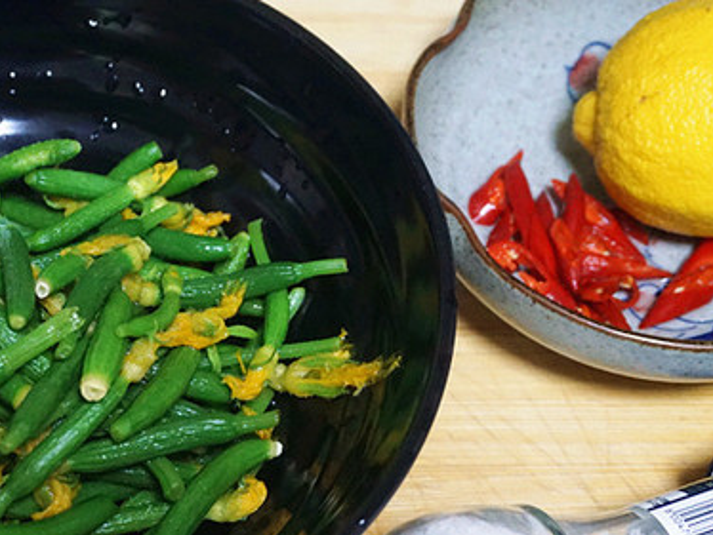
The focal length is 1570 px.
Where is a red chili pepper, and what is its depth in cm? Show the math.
Location: (529, 216)
Endpoints: (508, 162), (555, 280)
Span in pixels = √((555 − 508)² + (280 − 162)²) = 127 px
True span ≈ 3.7 cm
Distance = focal length × true span ÷ span in pixels = 1570 × 3.7 ÷ 127 = 45.7 cm
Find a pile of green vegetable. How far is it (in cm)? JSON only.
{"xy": [23, 383], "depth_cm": 39.5}
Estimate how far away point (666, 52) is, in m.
0.418
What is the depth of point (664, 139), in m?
0.417
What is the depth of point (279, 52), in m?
0.412
